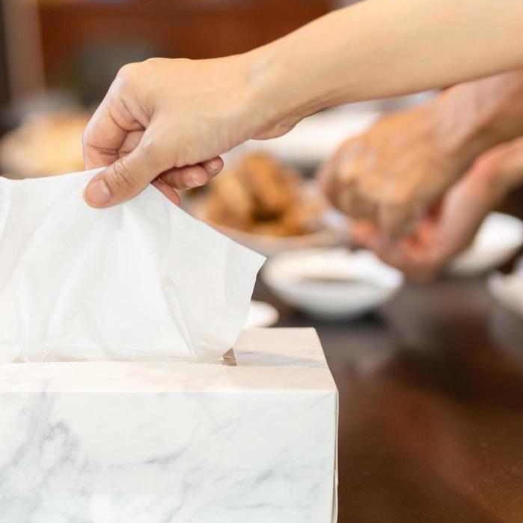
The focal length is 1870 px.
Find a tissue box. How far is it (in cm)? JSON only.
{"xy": [111, 446], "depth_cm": 110.6}
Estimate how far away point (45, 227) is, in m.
1.14
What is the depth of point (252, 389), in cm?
109.6
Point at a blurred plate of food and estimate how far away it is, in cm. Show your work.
Position in the image: (265, 206)
Endpoints: (188, 197), (343, 232)
Span in the image = √((343 − 188)² + (232 − 197)²) = 159 px
Actual span ≈ 14.1 cm
Distance = focal length × actual span / span in the image = 1870 × 14.1 / 159 = 165.8 cm
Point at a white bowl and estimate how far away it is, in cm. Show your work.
Position in the image: (331, 282)
Endpoints: (262, 276), (402, 284)
Span in the image = √((402 − 262)² + (284 − 276)²) = 140 px
Actual span ≈ 11.0 cm
Distance = focal length × actual span / span in the image = 1870 × 11.0 / 140 = 146.9 cm
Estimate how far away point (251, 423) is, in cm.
110.1
